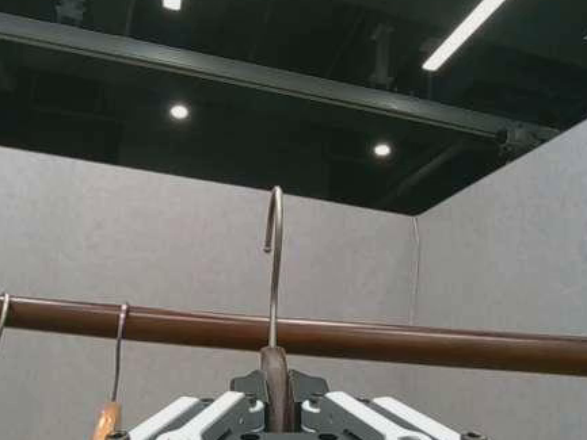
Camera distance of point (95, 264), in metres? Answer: Approx. 1.753 metres
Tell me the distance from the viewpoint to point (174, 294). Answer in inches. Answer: Approx. 69.5 inches
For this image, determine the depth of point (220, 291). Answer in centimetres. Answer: Approx. 177.1 centimetres
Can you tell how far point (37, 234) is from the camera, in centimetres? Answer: Approx. 172.5 centimetres
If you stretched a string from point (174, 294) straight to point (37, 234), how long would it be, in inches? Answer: Approx. 22.5 inches
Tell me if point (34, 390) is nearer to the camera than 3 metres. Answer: Yes
